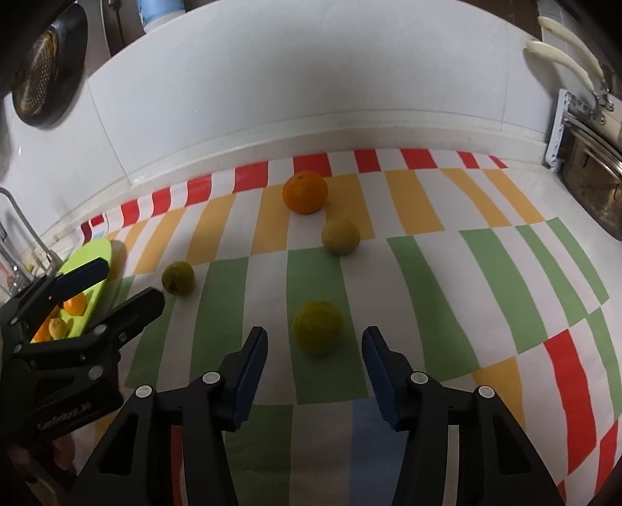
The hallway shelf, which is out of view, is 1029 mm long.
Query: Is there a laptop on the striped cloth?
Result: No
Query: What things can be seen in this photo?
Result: Robot grippers, fruits, a striped cloth, a green tray, a pan and a metal pot
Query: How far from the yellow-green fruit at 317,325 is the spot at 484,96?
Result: 37.9 cm.
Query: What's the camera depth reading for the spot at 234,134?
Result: 25.8 cm.
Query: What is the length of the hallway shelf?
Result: The hallway shelf is 1029 mm long.
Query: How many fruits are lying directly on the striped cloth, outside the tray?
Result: Four
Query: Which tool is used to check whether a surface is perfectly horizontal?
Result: A spirit level
